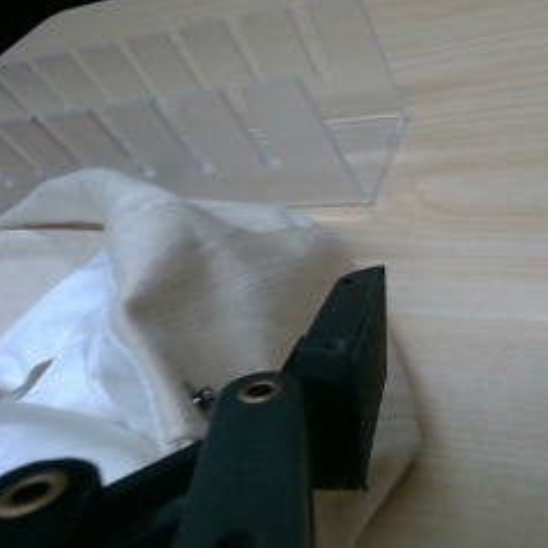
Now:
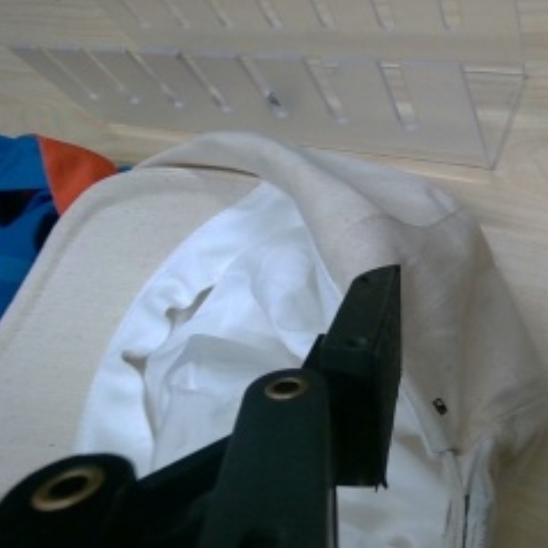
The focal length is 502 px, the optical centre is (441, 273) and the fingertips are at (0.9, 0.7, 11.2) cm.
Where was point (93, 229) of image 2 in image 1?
out of view
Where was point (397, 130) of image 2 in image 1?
[264, 170]
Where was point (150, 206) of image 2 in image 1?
out of view
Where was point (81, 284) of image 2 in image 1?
out of view
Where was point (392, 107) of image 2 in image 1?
[246, 136]
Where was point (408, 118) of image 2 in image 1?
[267, 150]
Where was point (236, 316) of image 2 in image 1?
[73, 388]
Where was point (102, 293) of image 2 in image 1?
out of view
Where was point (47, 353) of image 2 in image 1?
out of view
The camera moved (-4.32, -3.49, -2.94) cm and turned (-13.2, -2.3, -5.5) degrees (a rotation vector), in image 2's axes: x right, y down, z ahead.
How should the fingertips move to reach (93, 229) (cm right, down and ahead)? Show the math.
In image 1: out of view, so can't triangulate
Depth ≈ 26.7 cm
Right of the camera ≈ -18.7 cm
Down from the camera ≈ -2.4 cm
Offset = (right, down, depth) − fingertips = (-18.7, -2.4, 26.7) − (0.9, 0.7, 11.2) = (-19.6, -3.1, 15.5) cm
Between the fingers? no
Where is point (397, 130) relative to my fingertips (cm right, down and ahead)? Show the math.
In image 1: (264, 170)
Lens distortion: small
Without the rotation = (264, 170) rotated by (13.2, 2.3, 5.5) degrees = (290, 26)
Disparity in x = 290 − 397 = -107 px
Pixels from centre = 290 − 441 = -151 px
Depth = (focal length × move right − pixels from centre × move ahead) / disparity = (502 × (-4.32) − (-151) × (-2.94)) / (-107) = (-2168.64 − 443.94) / (-107) = -2612.58 / (-107) = 24.4 cm
Right of the camera = (x − centre x) × depth / focal length = (397 − 441) × 24.4 / 502 = -2.1 cm
Down from the camera = (y − centre y) × depth / focal length = (130 − 273) × 24.4 / 502 = -7.0 cm
Offset = (right, down, depth) − fingertips = (-2.1, -7.0, 24.4) − (0.9, 0.7, 11.2) = (-3.0, -7.7, 13.2) cm
Between the fingers? no
